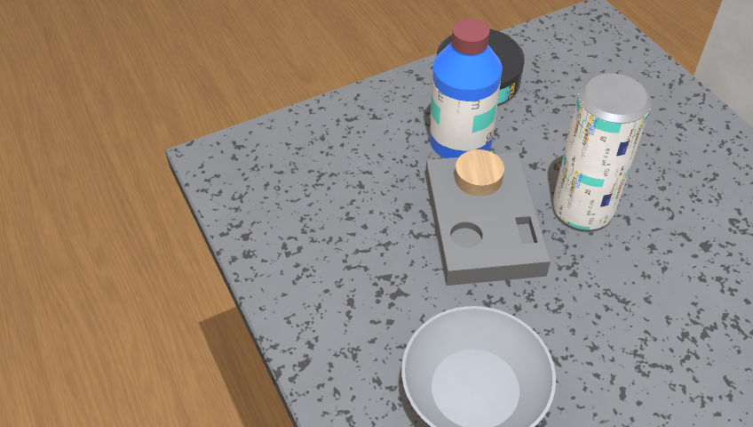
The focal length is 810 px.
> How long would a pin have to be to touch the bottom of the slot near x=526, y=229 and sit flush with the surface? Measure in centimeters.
1.0 centimetres
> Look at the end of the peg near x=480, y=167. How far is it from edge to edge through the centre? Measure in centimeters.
4.1 centimetres
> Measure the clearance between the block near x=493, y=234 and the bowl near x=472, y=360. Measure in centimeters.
4.2 centimetres
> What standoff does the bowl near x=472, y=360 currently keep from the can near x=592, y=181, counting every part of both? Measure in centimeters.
12.2 centimetres
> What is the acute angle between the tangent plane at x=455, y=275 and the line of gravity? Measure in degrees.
0 degrees
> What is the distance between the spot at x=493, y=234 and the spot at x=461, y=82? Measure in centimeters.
12.8 centimetres
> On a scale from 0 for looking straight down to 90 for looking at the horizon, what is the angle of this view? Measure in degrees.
39 degrees
